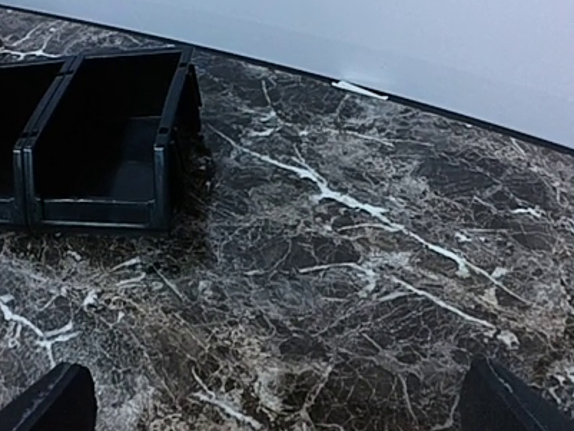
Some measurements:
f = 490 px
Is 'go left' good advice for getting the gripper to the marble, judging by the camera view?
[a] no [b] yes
a
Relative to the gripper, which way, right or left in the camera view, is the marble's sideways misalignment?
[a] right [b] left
a
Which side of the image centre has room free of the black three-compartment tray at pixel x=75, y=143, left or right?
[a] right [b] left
a
